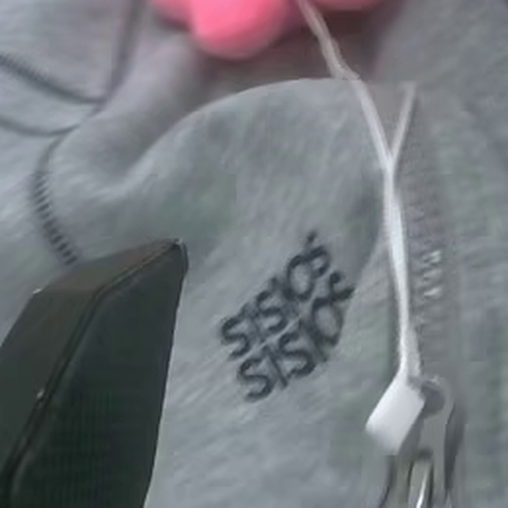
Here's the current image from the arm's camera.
The small dark printed logo is at a depth of 170 mm.
Physically, the small dark printed logo is about 33 mm in length.
